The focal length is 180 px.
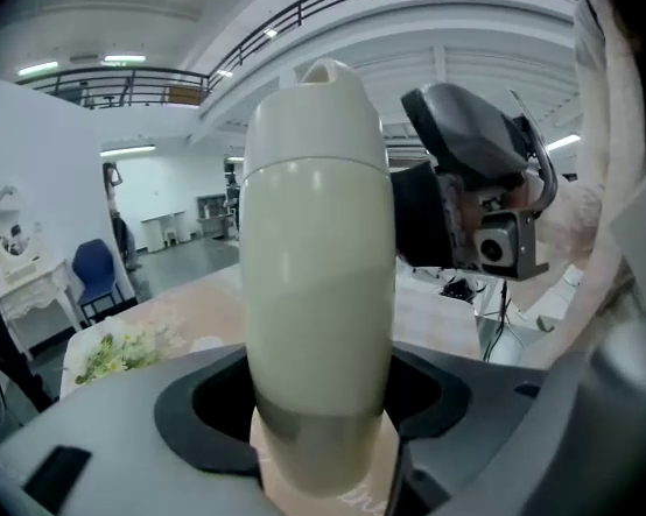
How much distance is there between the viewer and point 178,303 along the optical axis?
0.359m

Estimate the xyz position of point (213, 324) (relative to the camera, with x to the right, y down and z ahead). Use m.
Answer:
(-0.218, 0.135, 0.307)

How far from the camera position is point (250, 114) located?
100.00 inches

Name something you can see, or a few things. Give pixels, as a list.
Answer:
- domed cream lid [317, 115]

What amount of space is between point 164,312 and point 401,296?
563 mm

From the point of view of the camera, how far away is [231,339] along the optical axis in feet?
0.904

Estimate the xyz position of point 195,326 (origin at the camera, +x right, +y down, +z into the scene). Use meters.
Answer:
(-0.256, 0.140, 0.295)

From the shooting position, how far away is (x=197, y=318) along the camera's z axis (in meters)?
0.317

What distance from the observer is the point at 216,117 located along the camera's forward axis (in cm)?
220.2

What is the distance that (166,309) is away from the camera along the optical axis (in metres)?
0.333

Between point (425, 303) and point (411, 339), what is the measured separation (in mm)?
123

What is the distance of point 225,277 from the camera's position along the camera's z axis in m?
0.492

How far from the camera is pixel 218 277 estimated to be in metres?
0.493
